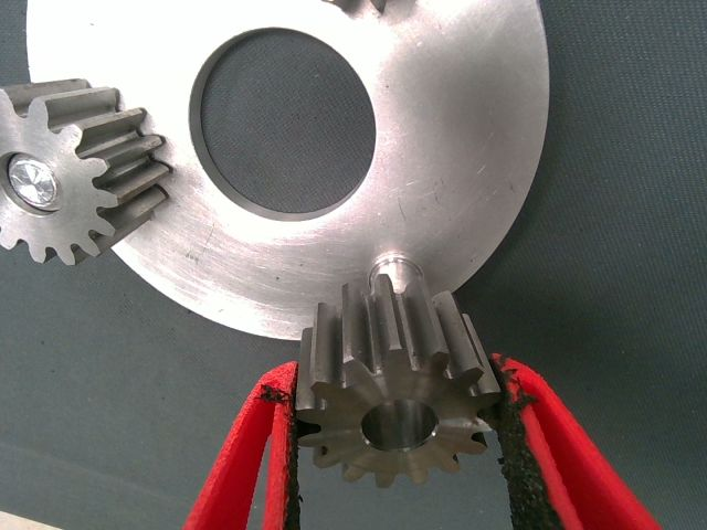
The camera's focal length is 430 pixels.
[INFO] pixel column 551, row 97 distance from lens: 11.2 cm
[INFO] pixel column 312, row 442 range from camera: 8.7 cm
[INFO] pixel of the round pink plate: Not in frame
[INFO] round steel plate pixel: column 464, row 145
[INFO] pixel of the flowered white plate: No flowered white plate in view
